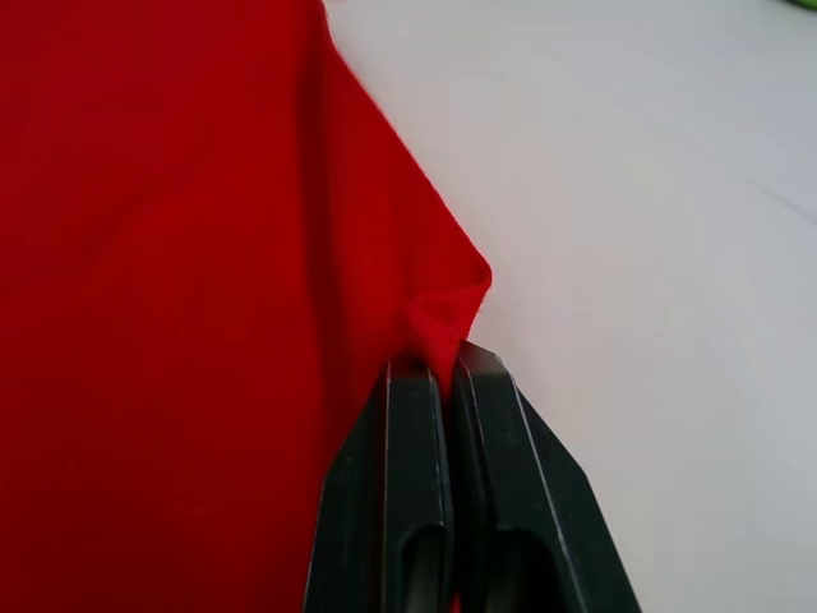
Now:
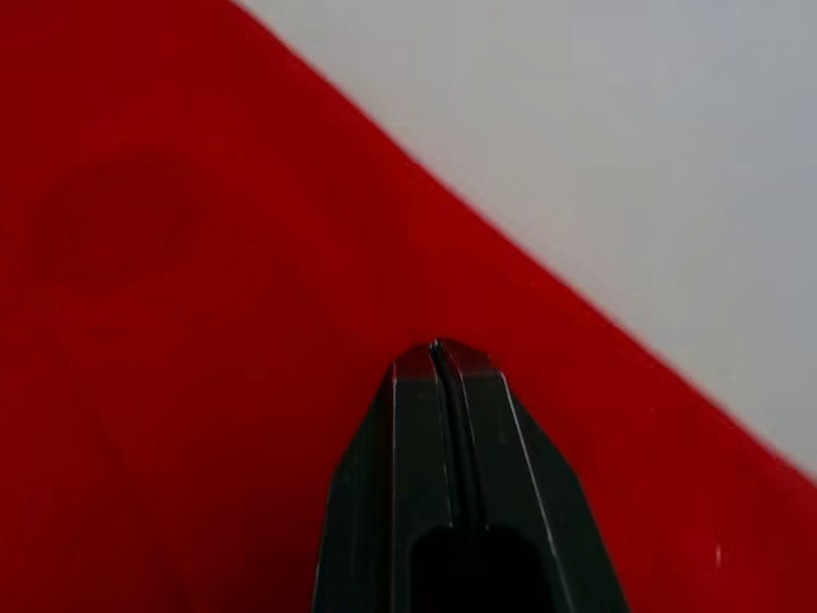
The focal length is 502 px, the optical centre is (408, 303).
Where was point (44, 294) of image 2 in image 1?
out of view
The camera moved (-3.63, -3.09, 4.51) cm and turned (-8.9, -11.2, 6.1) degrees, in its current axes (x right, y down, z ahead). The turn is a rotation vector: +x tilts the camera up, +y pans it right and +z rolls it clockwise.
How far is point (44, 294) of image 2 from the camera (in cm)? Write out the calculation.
Same point in image 1: out of view, so can't triangulate
Depth by eye ~ 10.1 cm
